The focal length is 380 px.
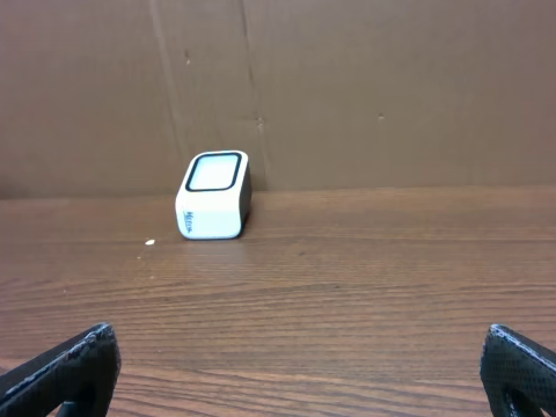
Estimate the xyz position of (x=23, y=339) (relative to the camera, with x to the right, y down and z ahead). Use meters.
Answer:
(-0.254, 0.132, 0.388)

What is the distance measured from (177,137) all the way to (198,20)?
19.1 cm

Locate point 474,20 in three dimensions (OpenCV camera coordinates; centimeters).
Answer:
(26.7, -25.6, 49.2)

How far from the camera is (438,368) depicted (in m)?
0.293

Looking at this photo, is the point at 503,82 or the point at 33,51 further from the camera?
the point at 33,51

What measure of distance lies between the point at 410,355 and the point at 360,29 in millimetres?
437

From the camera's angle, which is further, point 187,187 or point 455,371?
point 187,187

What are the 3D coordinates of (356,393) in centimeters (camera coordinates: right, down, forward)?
(6.0, 14.2, 28.4)

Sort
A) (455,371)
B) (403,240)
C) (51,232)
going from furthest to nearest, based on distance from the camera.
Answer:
(51,232) > (403,240) > (455,371)

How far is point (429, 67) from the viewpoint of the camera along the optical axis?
52.9 centimetres

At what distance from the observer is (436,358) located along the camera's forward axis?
11.91 inches

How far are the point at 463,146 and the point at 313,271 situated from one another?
0.327m

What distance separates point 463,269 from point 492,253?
0.167 feet

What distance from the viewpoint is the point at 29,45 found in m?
0.639

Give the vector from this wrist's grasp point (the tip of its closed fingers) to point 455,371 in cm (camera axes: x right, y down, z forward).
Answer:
(13.6, 9.4, 19.4)

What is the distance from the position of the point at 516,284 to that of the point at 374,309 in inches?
5.87

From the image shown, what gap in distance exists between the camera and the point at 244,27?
55.8 centimetres

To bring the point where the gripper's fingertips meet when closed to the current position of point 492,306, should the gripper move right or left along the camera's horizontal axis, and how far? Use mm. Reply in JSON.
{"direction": "right", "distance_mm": 200}

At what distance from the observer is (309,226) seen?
1.736 ft

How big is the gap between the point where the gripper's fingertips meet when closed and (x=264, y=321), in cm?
28.4

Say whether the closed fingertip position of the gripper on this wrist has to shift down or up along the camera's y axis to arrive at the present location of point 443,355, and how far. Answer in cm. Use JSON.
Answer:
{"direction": "down", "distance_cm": 8.8}

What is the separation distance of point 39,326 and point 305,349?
28.4cm

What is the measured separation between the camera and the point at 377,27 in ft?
1.711

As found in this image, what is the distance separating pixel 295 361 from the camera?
0.320 metres

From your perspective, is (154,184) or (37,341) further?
(154,184)

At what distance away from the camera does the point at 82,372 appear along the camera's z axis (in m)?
0.082

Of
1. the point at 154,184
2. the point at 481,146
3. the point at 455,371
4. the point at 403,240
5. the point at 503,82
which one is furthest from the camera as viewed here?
the point at 154,184
